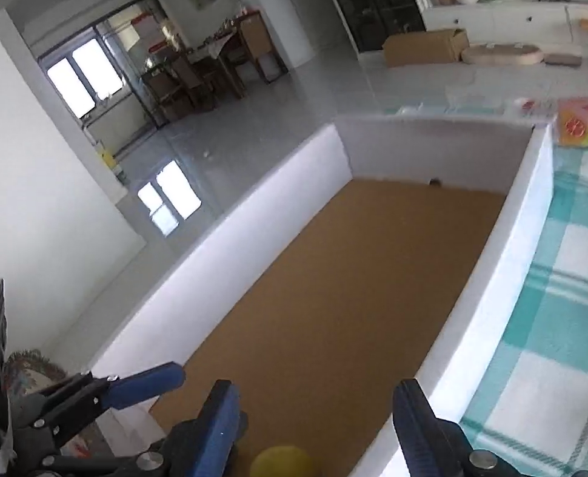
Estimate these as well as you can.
Judging by eye, the surface at (497, 243) is 0.7 ft from the camera.
From the lens, the surface at (111, 34) is about 14.0 ft away.
The z-distance from the camera to the surface at (360, 294) is 1.2 ft.
distance from the surface at (111, 34) to the surface at (190, 52) is roughly 4.9 ft
